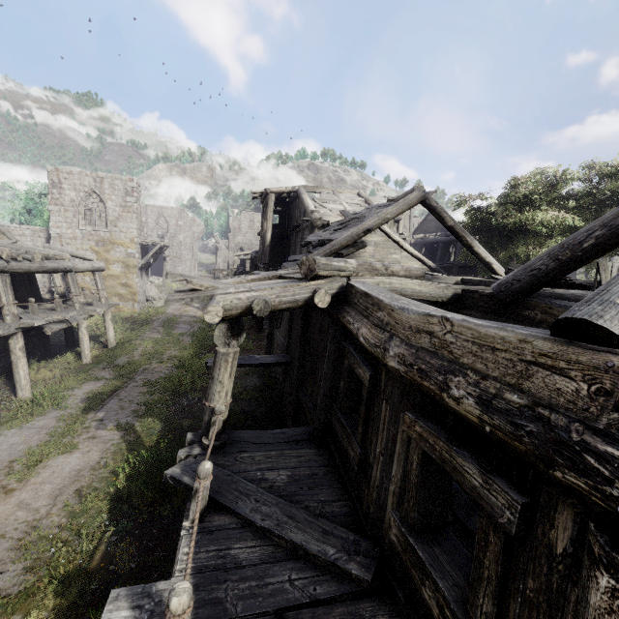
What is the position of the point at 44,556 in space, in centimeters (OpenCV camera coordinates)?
(-469, 437, 547)

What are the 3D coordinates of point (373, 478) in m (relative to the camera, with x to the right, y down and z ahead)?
(0.83, 2.18, 4.00)

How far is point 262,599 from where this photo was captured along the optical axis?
125 inches

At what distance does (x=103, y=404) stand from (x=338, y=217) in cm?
1486

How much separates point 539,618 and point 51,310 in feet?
60.7

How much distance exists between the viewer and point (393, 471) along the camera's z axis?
3.56 meters

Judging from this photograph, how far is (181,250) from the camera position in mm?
49312

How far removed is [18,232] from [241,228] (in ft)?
99.3

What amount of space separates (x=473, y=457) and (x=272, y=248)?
80.2 feet

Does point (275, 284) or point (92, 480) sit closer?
point (275, 284)

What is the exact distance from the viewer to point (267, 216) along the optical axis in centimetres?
2258

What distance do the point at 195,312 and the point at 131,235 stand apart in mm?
8308

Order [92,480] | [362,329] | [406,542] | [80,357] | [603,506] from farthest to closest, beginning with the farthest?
[80,357], [92,480], [362,329], [406,542], [603,506]

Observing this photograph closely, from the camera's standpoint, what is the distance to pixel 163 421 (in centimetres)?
1040

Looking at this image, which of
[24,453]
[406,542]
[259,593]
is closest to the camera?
[406,542]

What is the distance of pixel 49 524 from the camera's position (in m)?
6.07

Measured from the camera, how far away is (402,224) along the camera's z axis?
74.2 feet

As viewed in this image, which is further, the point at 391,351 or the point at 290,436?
the point at 290,436

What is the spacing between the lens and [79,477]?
24.1ft

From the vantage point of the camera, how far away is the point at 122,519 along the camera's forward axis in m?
6.48

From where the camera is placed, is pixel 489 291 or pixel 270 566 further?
pixel 489 291

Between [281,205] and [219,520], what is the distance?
25.8 m

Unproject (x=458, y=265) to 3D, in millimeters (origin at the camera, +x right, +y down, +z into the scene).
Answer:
(12651, -3726, 26203)
